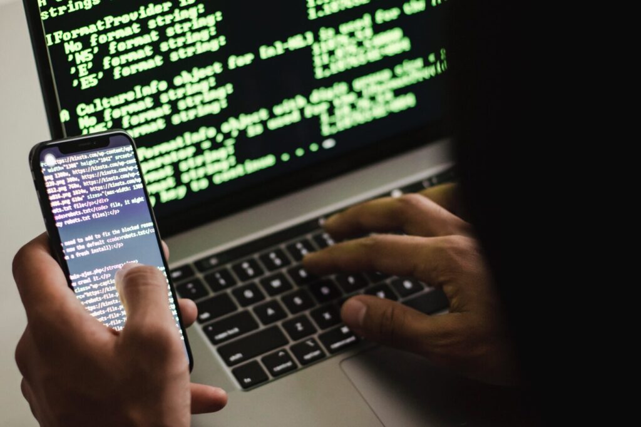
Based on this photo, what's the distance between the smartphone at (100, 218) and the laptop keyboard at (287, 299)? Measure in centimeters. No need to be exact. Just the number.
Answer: 14
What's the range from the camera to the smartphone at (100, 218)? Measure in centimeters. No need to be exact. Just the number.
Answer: 57
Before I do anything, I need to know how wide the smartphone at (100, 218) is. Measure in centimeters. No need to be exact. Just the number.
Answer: 6
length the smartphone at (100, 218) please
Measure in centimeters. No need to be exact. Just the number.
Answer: 14
